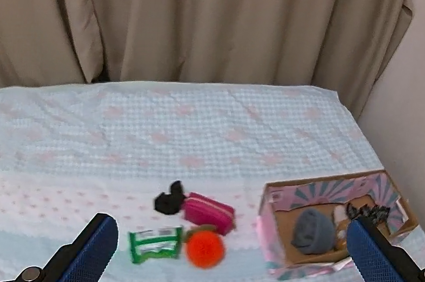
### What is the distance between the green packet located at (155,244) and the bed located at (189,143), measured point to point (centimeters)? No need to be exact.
30

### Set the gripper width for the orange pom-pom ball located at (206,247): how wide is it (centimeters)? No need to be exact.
7

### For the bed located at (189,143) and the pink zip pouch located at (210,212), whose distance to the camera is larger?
bed

